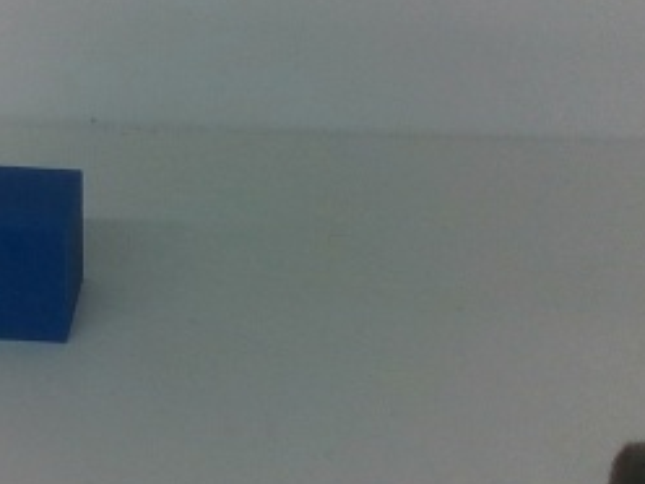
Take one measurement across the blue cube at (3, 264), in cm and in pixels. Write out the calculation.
Actual size ≈ 6.8 cm
Opposite edges: (0, 336), (9, 167)
Size in the image = sqrt((9 - 0)^2 + (336 - 167)^2) = 169 px
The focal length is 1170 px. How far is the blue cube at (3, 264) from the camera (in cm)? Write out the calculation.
Depth = focal length * actual size / size in the image = 1170 * 6.8 / 169 = 47.1 cm
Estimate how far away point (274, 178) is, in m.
0.590
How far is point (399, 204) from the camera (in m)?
0.569
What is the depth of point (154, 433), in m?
0.411
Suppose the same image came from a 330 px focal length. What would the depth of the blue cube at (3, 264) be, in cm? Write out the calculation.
Depth = focal length * actual size / size in the image = 330 * 6.8 / 169 = 13.3 cm
